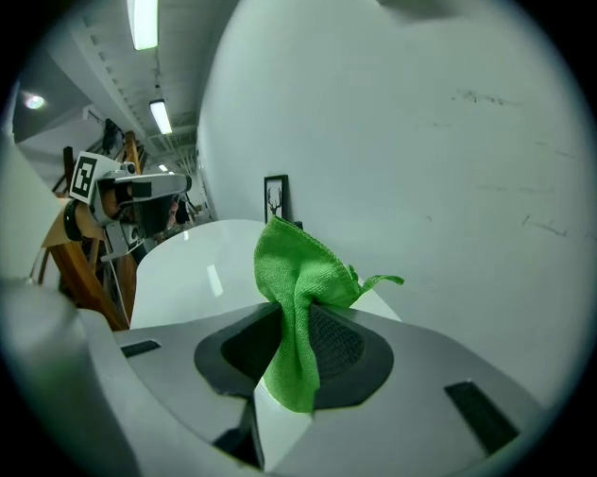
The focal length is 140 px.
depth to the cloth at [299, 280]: 0.11 meters.
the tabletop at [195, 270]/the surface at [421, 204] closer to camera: The surface at [421, 204].
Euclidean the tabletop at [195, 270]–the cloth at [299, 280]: 0.42 meters.
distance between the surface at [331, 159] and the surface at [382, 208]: 0.16 meters.
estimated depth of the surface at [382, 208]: 0.24 meters.
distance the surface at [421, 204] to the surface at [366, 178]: 0.11 meters.
